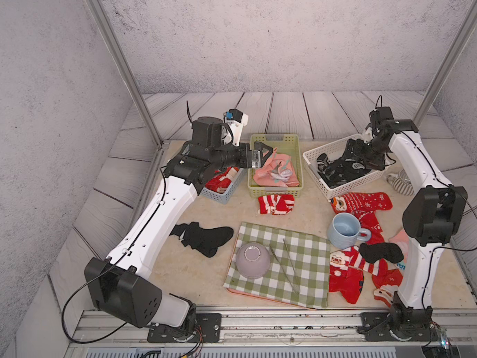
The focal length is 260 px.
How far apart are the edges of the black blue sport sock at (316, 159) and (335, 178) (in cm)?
11.1
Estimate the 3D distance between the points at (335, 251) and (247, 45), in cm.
77.9
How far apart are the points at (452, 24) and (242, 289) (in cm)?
110.1
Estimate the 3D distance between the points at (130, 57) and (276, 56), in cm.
53.3
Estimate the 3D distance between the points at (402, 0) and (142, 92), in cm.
99.6
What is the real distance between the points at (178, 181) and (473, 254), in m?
0.972
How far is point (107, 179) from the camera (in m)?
0.885
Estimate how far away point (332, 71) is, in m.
1.015
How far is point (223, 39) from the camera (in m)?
0.919
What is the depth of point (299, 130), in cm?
123.4
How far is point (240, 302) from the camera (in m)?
0.796
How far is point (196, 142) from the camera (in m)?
0.563
